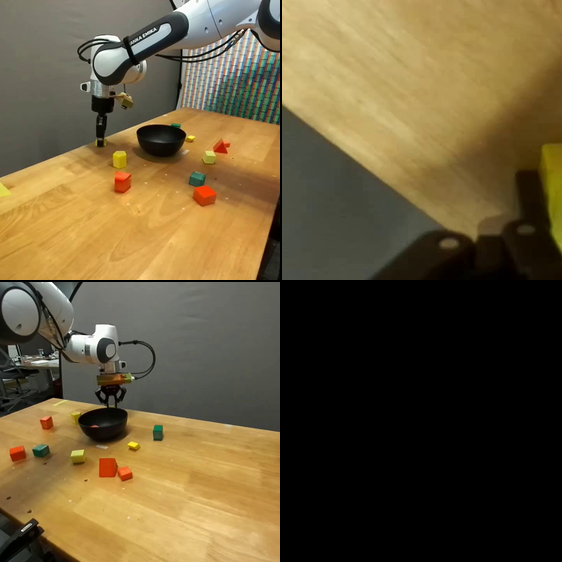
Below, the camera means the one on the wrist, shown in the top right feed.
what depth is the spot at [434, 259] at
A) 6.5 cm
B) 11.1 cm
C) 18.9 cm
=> B
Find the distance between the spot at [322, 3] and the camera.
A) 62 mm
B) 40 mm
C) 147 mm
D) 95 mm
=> C
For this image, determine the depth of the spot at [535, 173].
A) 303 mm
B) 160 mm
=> B
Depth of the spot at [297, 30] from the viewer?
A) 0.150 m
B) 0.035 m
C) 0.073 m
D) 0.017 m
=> A
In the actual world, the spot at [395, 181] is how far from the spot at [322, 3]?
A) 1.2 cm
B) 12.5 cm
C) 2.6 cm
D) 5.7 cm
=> D
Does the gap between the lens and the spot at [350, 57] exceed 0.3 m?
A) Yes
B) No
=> B
